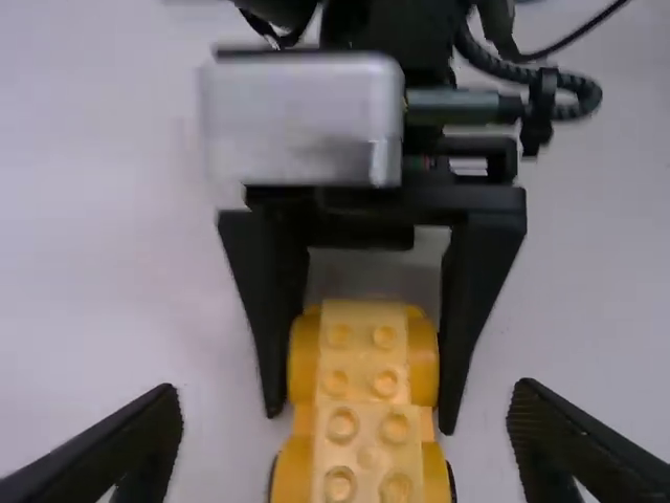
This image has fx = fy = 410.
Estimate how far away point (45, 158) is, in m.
0.252
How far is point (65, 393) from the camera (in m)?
0.171
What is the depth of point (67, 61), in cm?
31.4
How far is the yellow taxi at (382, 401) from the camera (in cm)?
14.2
